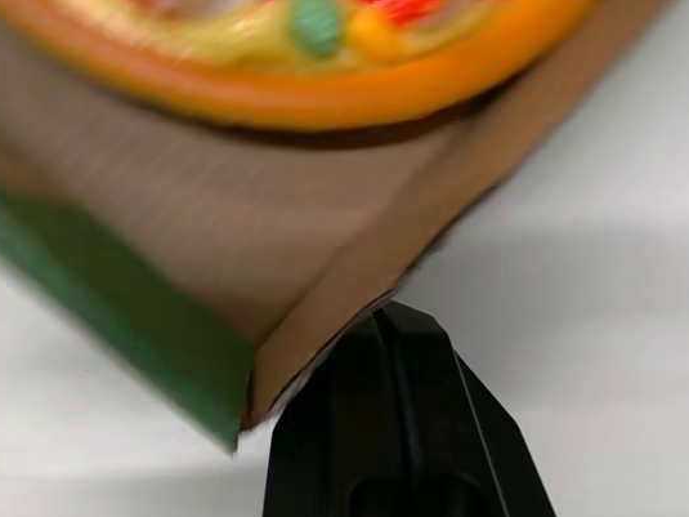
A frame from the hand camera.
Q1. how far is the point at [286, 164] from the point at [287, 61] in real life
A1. Roughly 0.9 in

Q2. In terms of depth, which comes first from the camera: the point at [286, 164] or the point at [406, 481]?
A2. The point at [406, 481]

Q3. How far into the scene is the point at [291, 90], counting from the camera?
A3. Roughly 3.8 in

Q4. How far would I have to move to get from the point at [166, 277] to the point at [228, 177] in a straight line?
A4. Roughly 1.0 in

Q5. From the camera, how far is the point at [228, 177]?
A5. Roughly 4.3 in

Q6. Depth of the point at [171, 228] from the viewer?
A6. Roughly 4.3 in

